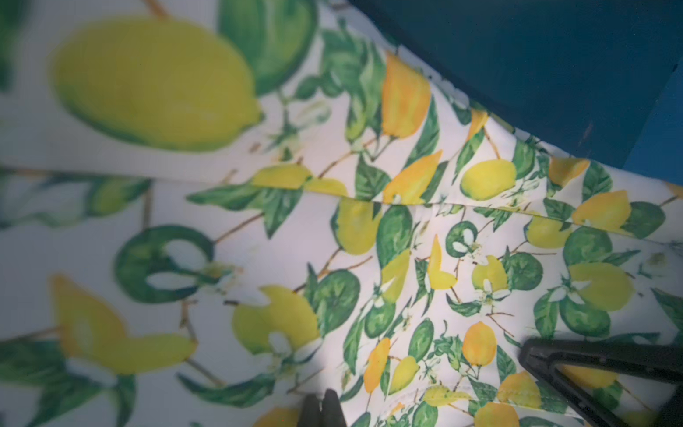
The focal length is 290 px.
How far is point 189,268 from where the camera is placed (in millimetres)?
73

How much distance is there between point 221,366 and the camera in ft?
0.29

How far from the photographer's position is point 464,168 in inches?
4.73

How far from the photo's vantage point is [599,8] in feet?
0.62

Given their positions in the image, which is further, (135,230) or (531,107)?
(531,107)

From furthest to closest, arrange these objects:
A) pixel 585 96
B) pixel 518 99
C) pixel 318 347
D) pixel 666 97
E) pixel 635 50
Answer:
1. pixel 666 97
2. pixel 635 50
3. pixel 585 96
4. pixel 518 99
5. pixel 318 347

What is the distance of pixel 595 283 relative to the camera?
151 mm

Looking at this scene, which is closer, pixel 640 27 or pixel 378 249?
pixel 378 249

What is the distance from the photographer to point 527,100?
6.67 inches

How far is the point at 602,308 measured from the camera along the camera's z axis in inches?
5.91

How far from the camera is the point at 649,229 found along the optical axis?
14.7 centimetres

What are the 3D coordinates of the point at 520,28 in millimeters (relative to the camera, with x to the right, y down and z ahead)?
(78, -76, 139)

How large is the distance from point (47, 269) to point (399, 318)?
12.4 cm

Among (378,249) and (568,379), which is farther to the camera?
(568,379)

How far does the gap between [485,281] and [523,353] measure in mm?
39

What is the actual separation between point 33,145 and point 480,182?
0.456 feet

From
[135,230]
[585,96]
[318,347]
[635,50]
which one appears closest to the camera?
[135,230]

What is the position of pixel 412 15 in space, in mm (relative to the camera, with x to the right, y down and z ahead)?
(21, -55, 92)

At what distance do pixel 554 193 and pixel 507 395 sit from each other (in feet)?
0.33

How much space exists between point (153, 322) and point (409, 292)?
104mm

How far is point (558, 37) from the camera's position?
16.8 centimetres

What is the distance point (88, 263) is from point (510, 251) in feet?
0.55

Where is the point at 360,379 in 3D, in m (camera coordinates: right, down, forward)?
(0.008, 0.065, 0.120)
